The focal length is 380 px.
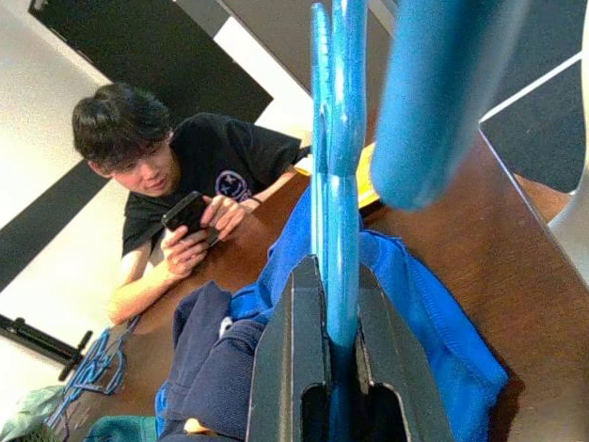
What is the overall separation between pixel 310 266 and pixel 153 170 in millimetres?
839

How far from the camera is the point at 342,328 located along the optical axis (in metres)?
0.07

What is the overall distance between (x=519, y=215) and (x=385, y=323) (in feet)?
0.65

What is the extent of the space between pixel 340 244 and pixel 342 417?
0.03m

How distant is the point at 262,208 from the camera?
66.4cm

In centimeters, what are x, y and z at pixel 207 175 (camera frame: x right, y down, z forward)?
(-21.7, -11.3, 93.3)

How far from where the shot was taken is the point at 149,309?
0.84m

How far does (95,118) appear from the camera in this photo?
2.476ft

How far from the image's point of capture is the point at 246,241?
621mm

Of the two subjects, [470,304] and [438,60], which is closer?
[438,60]

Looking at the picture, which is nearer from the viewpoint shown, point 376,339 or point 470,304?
point 376,339

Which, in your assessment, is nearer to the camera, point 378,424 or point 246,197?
point 378,424

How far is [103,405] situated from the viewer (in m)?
0.64

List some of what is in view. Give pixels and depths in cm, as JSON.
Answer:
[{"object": "blue bar", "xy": [340, 229], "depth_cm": 7.1}]

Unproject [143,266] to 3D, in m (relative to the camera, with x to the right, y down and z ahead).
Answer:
(-0.378, 0.113, 0.944)

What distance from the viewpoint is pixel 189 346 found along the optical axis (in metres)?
0.34

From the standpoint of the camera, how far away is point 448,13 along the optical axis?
69mm

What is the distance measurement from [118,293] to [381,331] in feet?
3.00
